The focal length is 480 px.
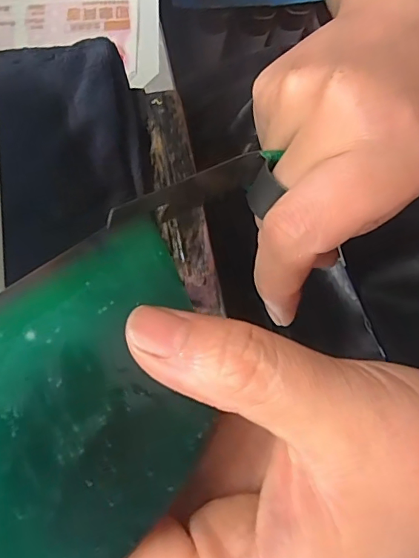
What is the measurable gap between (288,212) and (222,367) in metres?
0.05

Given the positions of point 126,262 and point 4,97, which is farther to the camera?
point 4,97

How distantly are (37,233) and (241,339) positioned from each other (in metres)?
0.12

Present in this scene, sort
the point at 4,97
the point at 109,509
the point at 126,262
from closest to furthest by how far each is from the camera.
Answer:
the point at 109,509 → the point at 126,262 → the point at 4,97

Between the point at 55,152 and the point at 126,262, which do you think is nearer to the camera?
the point at 126,262

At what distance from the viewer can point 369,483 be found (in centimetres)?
11.4

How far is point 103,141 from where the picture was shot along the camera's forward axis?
19.9 centimetres

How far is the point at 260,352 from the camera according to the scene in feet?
0.36

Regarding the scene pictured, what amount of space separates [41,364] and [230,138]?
33.1 cm

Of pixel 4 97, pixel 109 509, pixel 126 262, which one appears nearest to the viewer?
pixel 109 509

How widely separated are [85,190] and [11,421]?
0.12 meters

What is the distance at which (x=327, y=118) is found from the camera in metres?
0.14

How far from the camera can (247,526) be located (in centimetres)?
11.5

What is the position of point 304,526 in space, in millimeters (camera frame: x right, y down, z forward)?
(20, 52, 112)

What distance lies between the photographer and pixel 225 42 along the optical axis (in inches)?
31.71

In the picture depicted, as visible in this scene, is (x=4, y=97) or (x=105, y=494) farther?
(x=4, y=97)

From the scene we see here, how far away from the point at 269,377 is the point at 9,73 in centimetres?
16.4

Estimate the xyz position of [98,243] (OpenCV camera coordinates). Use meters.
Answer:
(-0.030, -0.010, 0.126)

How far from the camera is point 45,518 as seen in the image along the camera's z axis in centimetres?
9.8

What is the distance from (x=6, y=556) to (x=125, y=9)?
330 mm

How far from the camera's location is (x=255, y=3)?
0.71 m

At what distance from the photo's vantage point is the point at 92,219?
20.2 cm

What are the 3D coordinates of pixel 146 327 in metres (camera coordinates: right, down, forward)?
(-0.015, 0.010, 0.113)
